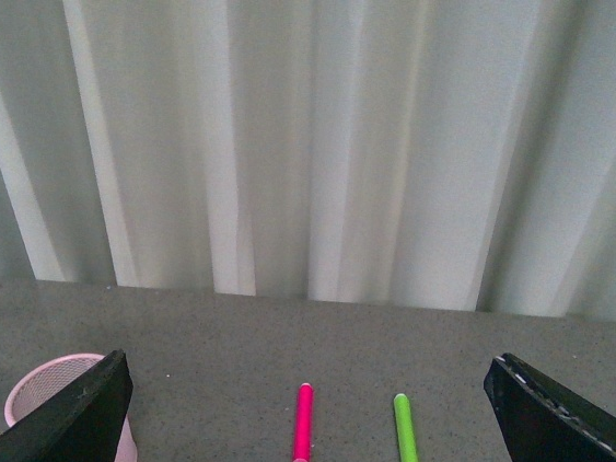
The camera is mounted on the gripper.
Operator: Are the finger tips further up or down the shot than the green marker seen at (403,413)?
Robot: Up.
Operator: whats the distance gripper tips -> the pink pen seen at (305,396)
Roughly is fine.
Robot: Approximately 15 inches.
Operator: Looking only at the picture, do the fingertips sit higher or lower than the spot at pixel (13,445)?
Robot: Higher.
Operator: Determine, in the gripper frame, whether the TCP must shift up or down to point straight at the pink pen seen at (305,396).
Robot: Down.
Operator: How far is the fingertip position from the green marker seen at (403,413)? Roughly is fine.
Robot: Approximately 15 inches.
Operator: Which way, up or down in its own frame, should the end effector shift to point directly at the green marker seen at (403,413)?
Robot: Down.
